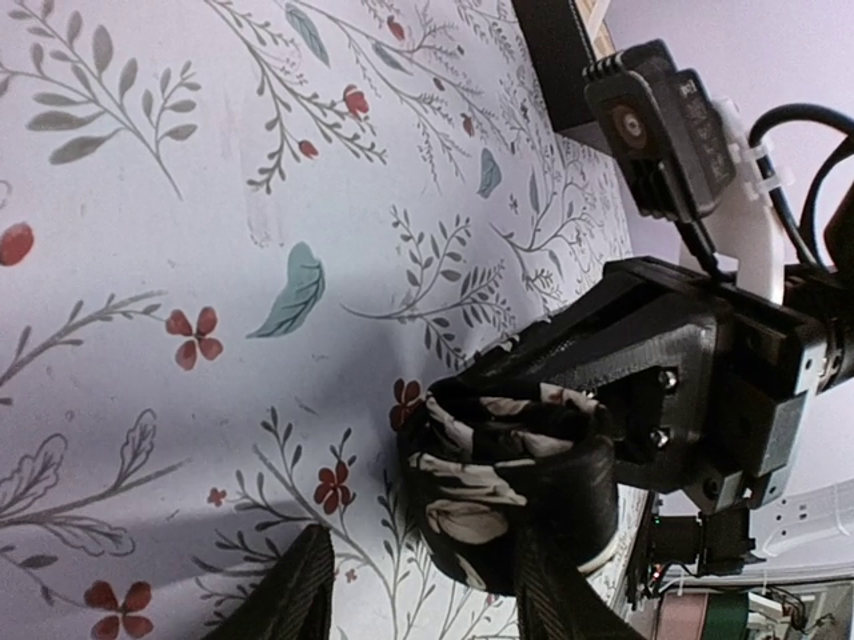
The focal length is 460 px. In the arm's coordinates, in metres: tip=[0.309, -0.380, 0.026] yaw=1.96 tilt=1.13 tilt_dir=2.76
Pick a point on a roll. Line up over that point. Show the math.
Roll: at (501, 474)
Going straight down, the gripper lands at: (352, 530)
Error right in the picture ≈ 0.003 m
Error up in the picture ≈ 0.016 m
Picture right, in the arm's axes = (cos(yaw), sin(yaw)) = (cos(1.96), sin(1.96)) = (-0.379, 0.925)
Picture up, in the arm's axes = (-sin(yaw), cos(yaw)) = (-0.925, -0.379)
Move = error right × picture right + error up × picture up = 0.003 × (-0.379, 0.925) + 0.016 × (-0.925, -0.379) = (-0.016, -0.003) m
Target = tip + move = (0.309, -0.380) + (-0.016, -0.003) = (0.293, -0.383) m
Distance to move = √((-0.016)² + (-0.003)²) = 0.016 m
Lined up already (within 0.02 m)? 0.016 < 0.02, so yes
